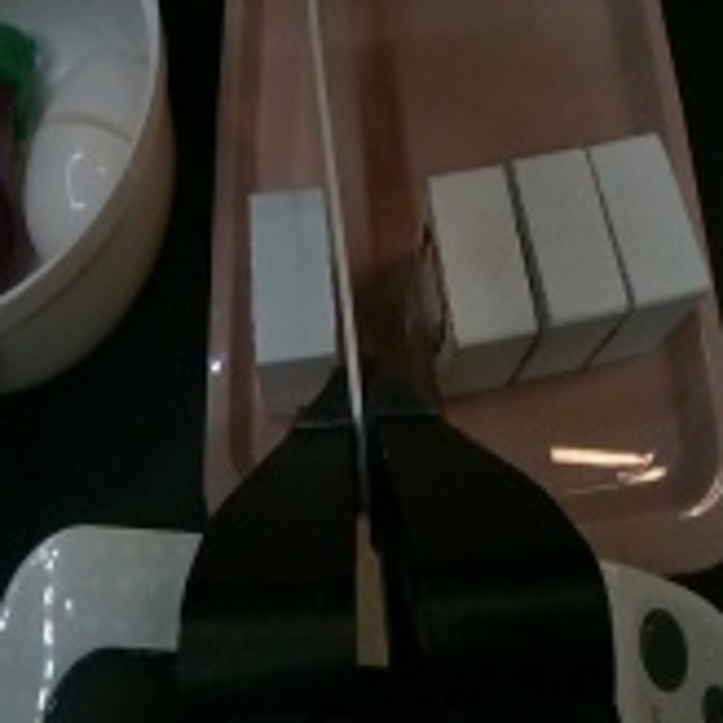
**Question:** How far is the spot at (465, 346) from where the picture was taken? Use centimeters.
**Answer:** 17.6

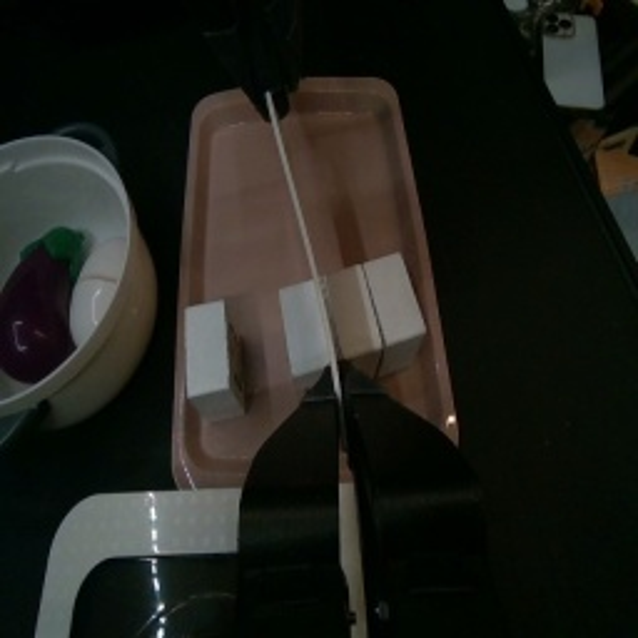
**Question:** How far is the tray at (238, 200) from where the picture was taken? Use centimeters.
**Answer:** 26.7

